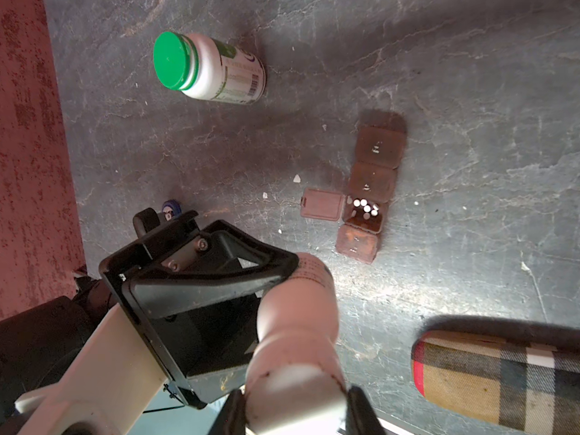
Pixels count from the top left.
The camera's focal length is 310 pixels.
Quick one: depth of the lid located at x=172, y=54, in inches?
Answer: 9.9 inches
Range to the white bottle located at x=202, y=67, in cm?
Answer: 26.2 centimetres
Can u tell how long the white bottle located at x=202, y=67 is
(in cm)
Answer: 11.0 centimetres
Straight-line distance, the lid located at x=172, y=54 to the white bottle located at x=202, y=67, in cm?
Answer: 2.5 centimetres
